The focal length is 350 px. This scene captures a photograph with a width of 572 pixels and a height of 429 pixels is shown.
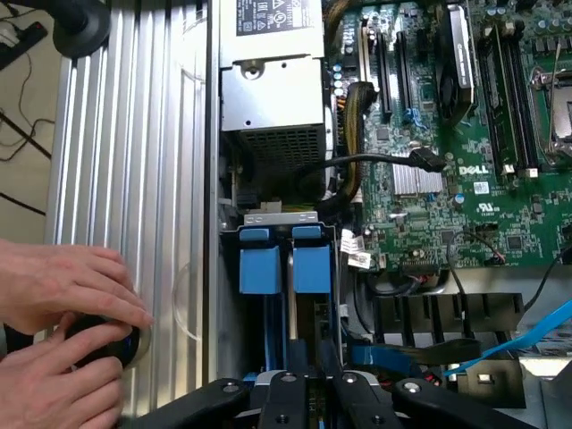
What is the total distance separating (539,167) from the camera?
1.059 ft

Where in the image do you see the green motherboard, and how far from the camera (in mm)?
(466, 206), 331 mm

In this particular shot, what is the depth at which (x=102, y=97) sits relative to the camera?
436 mm

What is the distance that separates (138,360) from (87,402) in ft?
0.258

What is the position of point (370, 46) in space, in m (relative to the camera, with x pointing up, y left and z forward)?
(0.180, -0.089, 0.366)

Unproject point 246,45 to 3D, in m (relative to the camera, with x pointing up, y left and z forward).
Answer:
(0.110, 0.025, 0.222)

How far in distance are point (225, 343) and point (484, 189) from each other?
0.903 ft

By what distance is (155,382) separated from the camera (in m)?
0.360

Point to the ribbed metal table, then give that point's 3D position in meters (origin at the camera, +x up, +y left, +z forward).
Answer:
(151, 133), at (0.101, 0.158, 0.414)

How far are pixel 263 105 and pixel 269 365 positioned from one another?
0.528ft

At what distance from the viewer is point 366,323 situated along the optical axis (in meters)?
0.323

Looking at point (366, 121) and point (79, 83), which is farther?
point (79, 83)

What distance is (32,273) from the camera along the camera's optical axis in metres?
0.303

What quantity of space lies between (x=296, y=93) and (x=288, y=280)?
114 mm

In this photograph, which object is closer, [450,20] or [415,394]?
[415,394]

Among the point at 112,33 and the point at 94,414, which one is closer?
the point at 94,414

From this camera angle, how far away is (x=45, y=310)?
1.024 feet

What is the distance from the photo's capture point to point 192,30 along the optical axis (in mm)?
431

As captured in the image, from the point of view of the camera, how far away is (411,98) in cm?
34.8

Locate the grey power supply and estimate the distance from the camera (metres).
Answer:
[273, 108], 0.214 metres

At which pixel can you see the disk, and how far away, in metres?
[313,268], 0.203 metres
